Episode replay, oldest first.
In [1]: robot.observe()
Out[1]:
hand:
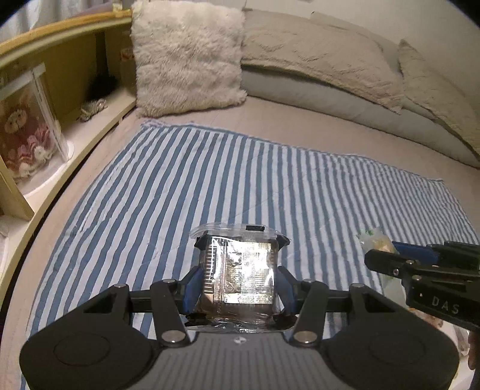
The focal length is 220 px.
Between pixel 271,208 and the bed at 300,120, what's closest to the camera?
Pretty sure it's pixel 271,208.
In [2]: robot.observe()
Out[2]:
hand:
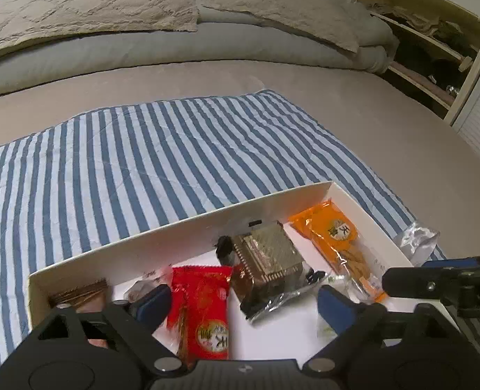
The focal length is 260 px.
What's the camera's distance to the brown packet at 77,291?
That's 169 millimeters.
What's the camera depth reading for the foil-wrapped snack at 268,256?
201 millimeters or so.
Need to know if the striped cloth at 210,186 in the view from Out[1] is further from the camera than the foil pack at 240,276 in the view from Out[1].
Yes
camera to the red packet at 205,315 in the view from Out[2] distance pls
I'd say 164 millimeters.
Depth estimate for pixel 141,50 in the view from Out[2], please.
602 millimeters, roughly.
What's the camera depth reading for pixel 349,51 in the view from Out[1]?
It's roughly 598 millimeters from the lens.
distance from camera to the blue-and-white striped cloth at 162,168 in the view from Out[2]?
Close to 312 millimeters.
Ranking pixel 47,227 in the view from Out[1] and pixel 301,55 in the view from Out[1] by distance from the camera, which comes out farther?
Probably pixel 301,55 in the view from Out[1].
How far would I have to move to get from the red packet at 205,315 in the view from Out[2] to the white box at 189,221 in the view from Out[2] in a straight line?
roughly 76 millimeters
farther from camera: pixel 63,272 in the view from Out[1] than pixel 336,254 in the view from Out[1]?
No
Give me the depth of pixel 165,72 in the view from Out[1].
448 millimeters or so.
